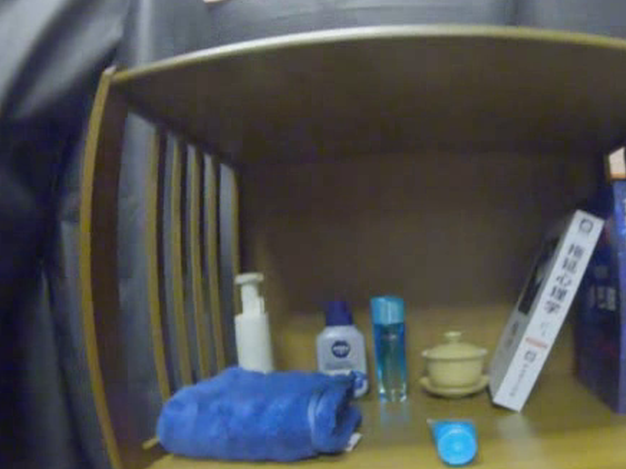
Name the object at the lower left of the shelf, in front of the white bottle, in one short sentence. It is a blue towel.
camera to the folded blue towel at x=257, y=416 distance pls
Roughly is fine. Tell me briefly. Looks like 35 centimetres.
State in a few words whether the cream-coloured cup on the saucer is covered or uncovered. Covered with its lid
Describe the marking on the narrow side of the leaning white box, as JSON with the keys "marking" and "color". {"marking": "printed characters", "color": "black"}
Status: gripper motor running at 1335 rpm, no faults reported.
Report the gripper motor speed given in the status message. 1335 rpm
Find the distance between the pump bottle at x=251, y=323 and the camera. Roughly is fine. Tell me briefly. 56 centimetres, roughly.
